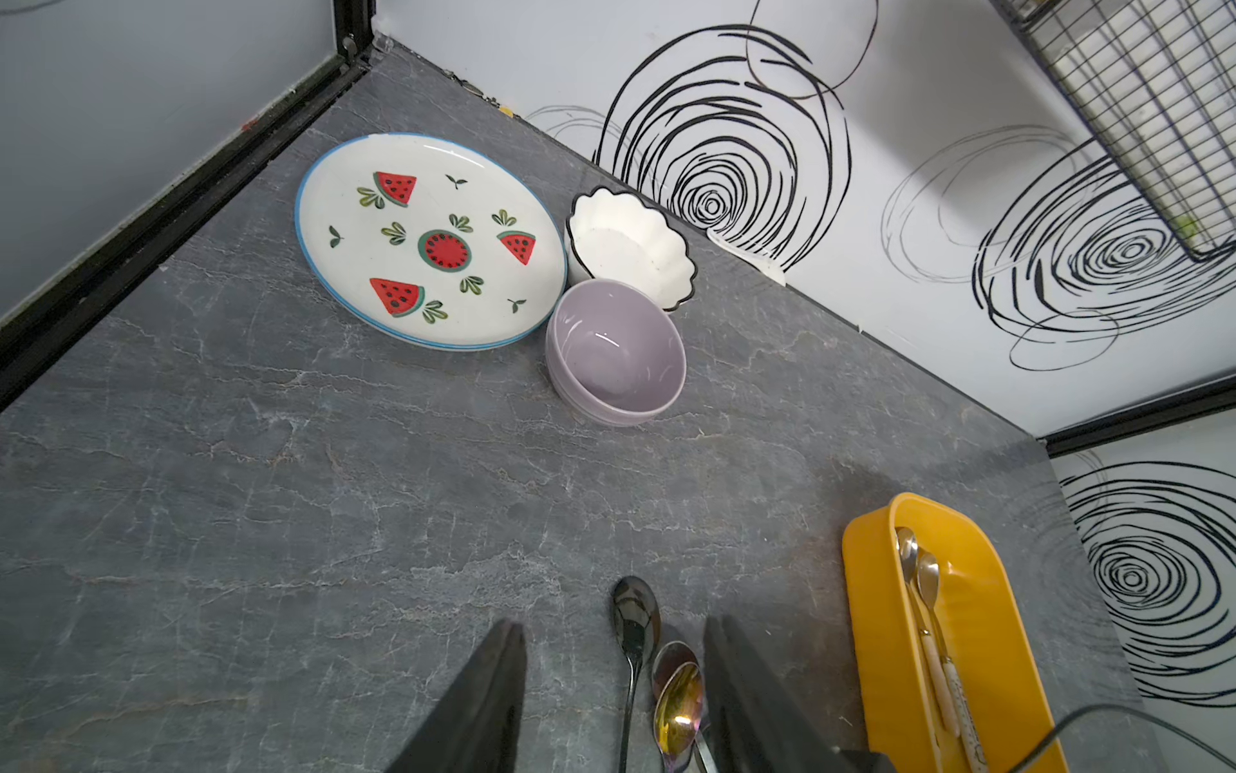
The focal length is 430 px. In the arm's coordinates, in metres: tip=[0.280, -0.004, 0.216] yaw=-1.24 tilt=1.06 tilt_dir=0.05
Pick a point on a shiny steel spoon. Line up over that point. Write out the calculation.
Shiny steel spoon: at (680, 706)
Going straight down, the gripper lands at: (459, 649)
Gap right in the picture ~ 0.144 m
Gap up in the picture ~ -0.030 m
Picture right, in the arm's axes = (cos(yaw), sin(yaw)) = (cos(-1.24), sin(-1.24)) = (0.325, -0.946)
Picture up, in the arm's axes = (-sin(yaw), cos(yaw)) = (0.946, 0.325)
Move = gap right * picture right + gap up * picture up = 0.144 * (0.325, -0.946) + (-0.030) * (0.946, 0.325) = (0.018, -0.146) m
Target = tip + move = (0.280, -0.004) + (0.018, -0.146) = (0.298, -0.150) m
Length of the move = sqrt(0.018**2 + (-0.146)**2) = 0.147 m
Lined up before moving (within 0.02 m)? 0.147 >= 0.02, so no
